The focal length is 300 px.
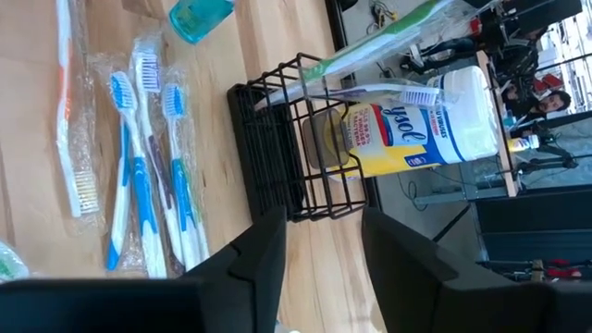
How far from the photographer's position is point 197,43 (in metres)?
0.310

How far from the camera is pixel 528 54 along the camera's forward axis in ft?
8.885

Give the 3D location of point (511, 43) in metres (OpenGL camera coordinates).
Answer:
(2.014, 1.156, -2.790)

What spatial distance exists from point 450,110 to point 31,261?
0.373m

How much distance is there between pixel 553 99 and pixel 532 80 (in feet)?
1.015

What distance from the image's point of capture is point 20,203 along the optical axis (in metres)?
0.186

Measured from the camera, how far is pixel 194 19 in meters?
0.277

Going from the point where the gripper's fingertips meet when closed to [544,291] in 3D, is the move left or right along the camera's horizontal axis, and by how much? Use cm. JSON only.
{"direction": "right", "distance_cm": 2.0}

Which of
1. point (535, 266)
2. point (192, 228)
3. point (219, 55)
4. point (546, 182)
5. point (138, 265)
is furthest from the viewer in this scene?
point (546, 182)

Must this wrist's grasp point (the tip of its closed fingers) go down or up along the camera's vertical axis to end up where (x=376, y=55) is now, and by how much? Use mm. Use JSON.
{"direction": "up", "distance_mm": 102}

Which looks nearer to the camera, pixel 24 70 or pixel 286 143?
pixel 24 70

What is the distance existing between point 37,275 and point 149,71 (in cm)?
15.7

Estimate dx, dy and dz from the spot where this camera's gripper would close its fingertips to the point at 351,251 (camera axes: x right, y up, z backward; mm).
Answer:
(76, -111, -355)

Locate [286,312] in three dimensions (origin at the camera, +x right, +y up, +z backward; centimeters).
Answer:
(-1.1, -16.3, -33.7)

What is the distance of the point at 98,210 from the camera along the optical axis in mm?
212

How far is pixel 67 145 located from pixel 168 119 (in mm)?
72

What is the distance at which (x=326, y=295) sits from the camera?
39.7 cm

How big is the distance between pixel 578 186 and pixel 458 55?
9.169 ft

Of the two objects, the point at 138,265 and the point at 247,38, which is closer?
the point at 138,265

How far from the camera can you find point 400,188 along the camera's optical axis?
2910 millimetres

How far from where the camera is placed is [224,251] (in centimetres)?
7.1

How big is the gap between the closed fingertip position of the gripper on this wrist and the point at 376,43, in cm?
16.3

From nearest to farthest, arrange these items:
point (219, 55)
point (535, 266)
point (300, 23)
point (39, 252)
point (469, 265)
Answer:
point (469, 265)
point (39, 252)
point (219, 55)
point (300, 23)
point (535, 266)

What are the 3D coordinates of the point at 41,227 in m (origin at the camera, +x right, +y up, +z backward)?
(-0.164, -0.038, -0.191)

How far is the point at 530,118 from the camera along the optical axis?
2909 mm

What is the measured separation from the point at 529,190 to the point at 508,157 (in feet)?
8.558

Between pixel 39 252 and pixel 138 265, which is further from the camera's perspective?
pixel 138 265
